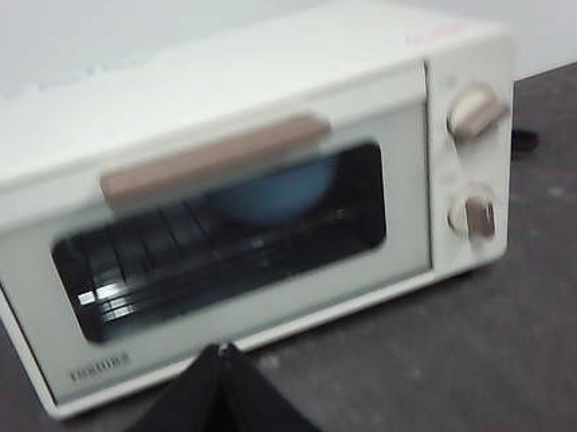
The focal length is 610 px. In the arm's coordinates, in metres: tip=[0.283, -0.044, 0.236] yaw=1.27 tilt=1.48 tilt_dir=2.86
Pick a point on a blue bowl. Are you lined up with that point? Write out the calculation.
Blue bowl: at (277, 193)
Where the gripper would land if lowered vertically: below the picture
Offset right in the picture: about 0.022 m
Offset up in the picture: about 0.270 m
Picture right, in the arm's axes = (cos(yaw), sin(yaw)) = (cos(1.27), sin(1.27)) = (0.296, 0.955)
Picture up, in the arm's axes = (-sin(yaw), cos(yaw)) = (-0.955, 0.296)
Move = offset right * picture right + offset up * picture up = 0.022 * (0.296, 0.955) + 0.270 * (-0.955, 0.296) = (-0.251, 0.101) m
New position = tip + move = (0.283, -0.044) + (-0.251, 0.101) = (0.032, 0.057) m
Distance to move = sqrt((-0.251)^2 + 0.101^2) = 0.271 m
Lined up (within 0.02 m)? 0.271 >= 0.02, so no
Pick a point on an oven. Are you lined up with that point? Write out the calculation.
Oven: at (238, 187)
Where the gripper would land if lowered vertically: below the picture
Offset right in the picture: about -0.002 m
Offset up in the picture: about 0.258 m
Picture right, in the arm's axes = (cos(yaw), sin(yaw)) = (cos(1.27), sin(1.27)) = (0.296, 0.955)
Picture up, in the arm's axes = (-sin(yaw), cos(yaw)) = (-0.955, 0.296)
Move = offset right * picture right + offset up * picture up = -0.002 * (0.296, 0.955) + 0.258 * (-0.955, 0.296) = (-0.247, 0.074) m
New position = tip + move = (0.283, -0.044) + (-0.247, 0.074) = (0.036, 0.030) m
Distance to move = sqrt((-0.247)^2 + 0.074^2) = 0.258 m
Lined up (within 0.02 m)? 0.258 >= 0.02, so no
